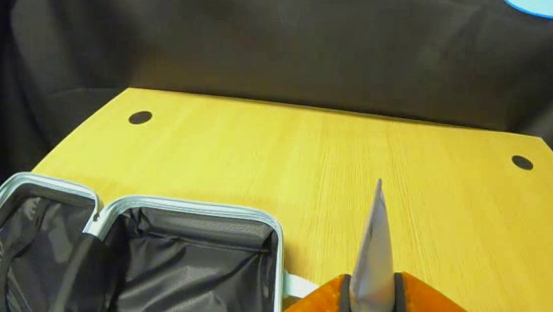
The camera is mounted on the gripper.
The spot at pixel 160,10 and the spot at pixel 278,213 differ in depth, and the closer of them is the spot at pixel 278,213.
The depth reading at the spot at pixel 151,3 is 58cm.
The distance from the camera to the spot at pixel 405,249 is 37cm.
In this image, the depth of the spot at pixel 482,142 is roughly 58cm.
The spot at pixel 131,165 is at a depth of 52cm.
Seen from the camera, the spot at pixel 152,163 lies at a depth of 53cm.
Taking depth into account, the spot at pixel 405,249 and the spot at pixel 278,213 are 18cm apart.
